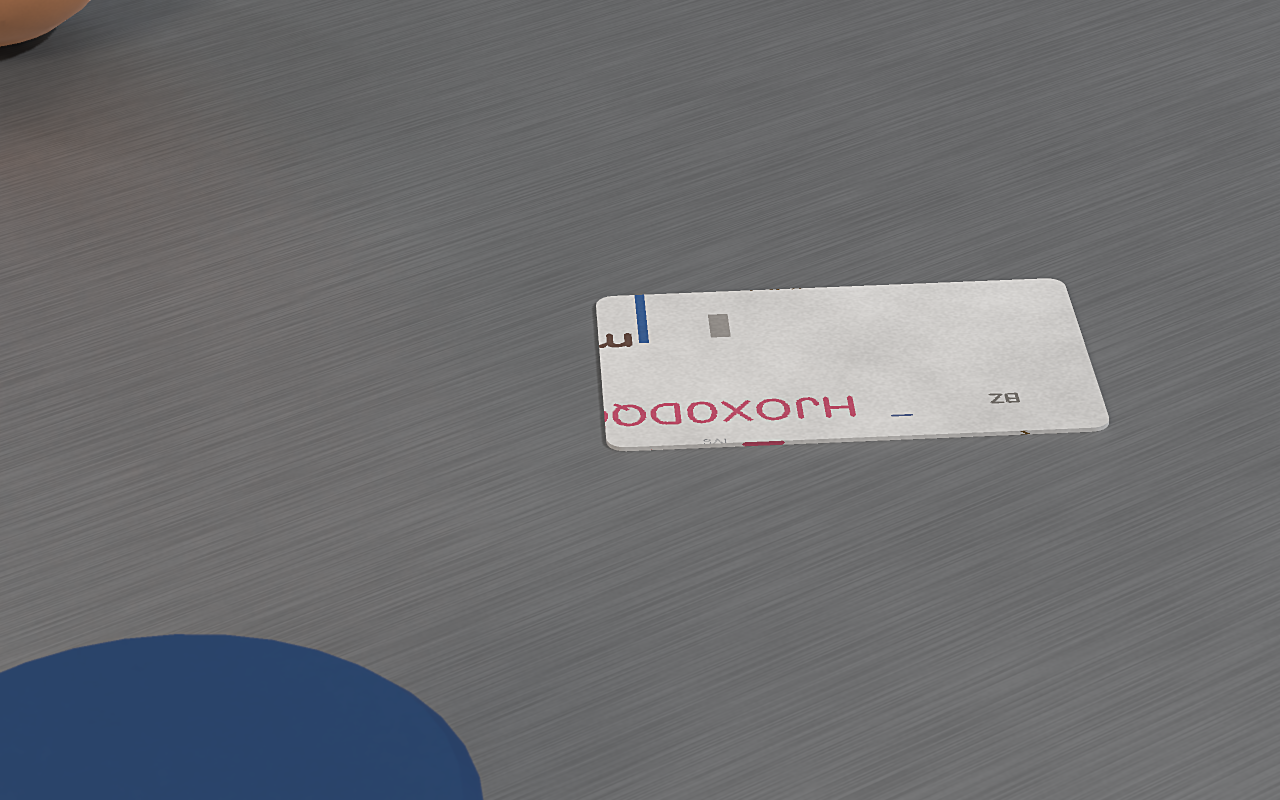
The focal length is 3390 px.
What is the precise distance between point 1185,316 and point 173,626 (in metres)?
0.196

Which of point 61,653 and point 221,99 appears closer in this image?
point 61,653

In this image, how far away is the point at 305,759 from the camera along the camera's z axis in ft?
1.085

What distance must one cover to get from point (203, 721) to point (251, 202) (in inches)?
13.02

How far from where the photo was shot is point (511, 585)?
539 millimetres

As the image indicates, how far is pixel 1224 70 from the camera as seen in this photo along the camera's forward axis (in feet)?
2.302

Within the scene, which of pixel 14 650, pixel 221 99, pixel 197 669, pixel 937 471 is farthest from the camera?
pixel 221 99

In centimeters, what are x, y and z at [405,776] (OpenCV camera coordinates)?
(-2.3, 3.6, 32.8)

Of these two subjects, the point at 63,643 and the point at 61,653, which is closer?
the point at 61,653

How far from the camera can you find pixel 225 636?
0.350m

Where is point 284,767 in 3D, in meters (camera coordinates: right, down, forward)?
(-0.035, 0.036, 0.330)

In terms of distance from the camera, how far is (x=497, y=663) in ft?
1.707

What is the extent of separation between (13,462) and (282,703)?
0.247m

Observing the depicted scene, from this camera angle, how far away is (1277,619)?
0.526 metres

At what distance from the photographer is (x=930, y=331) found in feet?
1.989

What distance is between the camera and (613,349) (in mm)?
603

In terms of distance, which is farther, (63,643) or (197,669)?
(63,643)

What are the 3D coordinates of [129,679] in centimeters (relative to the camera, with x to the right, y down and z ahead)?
(-5.2, 2.8, 34.3)

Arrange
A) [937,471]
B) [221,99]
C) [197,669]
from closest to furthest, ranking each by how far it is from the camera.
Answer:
1. [197,669]
2. [937,471]
3. [221,99]

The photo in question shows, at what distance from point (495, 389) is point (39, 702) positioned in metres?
0.258

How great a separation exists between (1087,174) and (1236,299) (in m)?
0.056

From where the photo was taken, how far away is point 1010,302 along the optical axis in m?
0.615

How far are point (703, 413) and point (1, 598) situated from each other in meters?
0.124
